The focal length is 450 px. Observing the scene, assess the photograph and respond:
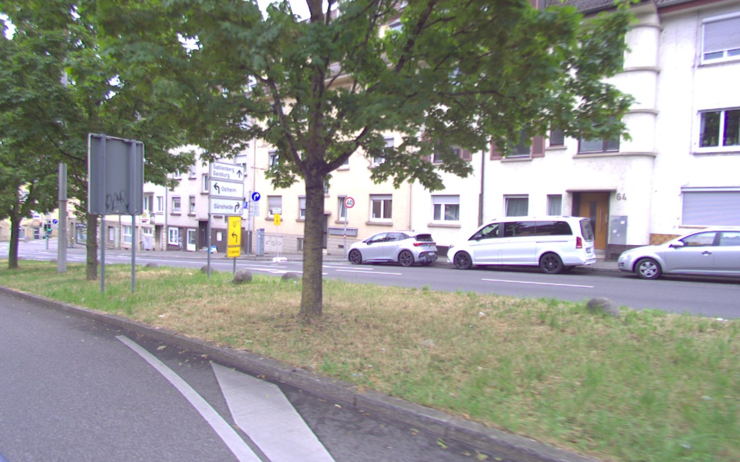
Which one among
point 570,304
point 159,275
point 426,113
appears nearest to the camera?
point 426,113

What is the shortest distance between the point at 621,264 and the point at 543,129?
9802mm

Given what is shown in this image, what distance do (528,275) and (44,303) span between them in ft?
43.4

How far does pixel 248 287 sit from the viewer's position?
10.7 meters

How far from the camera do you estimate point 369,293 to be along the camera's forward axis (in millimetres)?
9675

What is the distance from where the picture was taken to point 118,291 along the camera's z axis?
966cm

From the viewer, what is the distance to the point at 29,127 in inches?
424

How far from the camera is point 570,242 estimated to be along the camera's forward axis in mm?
15162

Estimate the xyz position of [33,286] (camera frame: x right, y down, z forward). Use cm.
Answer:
(-880, 142, 1142)

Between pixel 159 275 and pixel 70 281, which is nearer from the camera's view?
pixel 70 281

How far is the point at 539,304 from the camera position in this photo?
820 cm

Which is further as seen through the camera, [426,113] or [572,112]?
[572,112]

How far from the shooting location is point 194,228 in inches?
1432

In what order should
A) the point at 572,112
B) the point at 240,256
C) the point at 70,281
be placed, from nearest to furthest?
the point at 572,112, the point at 70,281, the point at 240,256

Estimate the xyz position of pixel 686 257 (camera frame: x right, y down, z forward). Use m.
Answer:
(8.79, 0.72, 13.20)

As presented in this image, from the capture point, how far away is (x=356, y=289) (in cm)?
1009

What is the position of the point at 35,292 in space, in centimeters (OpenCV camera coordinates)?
(-789, 142, 1030)

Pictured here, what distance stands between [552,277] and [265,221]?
20.8m

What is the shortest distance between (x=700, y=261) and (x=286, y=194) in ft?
71.7

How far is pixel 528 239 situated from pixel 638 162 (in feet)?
17.0

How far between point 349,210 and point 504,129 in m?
18.6

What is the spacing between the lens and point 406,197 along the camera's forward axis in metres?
23.3

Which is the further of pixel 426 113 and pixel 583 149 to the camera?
pixel 583 149
